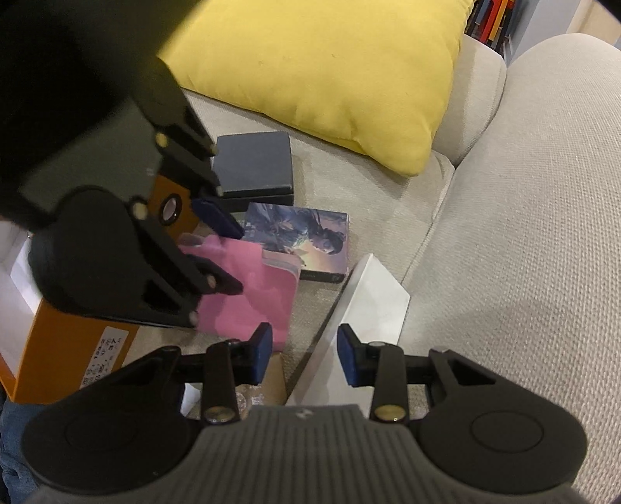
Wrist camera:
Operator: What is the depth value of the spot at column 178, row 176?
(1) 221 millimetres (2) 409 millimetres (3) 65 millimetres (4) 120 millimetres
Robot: (4) 120 millimetres
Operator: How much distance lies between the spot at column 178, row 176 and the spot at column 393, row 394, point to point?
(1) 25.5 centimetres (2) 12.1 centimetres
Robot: (2) 12.1 centimetres
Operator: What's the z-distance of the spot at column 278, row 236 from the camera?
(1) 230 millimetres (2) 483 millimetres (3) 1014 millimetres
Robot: (1) 230 millimetres
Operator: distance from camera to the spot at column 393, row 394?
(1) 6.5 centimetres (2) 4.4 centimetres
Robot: (1) 6.5 centimetres
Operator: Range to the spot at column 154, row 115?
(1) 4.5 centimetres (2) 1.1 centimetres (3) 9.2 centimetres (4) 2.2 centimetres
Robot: (3) 9.2 centimetres
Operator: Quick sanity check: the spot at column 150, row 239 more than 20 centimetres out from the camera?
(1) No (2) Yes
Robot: (1) No
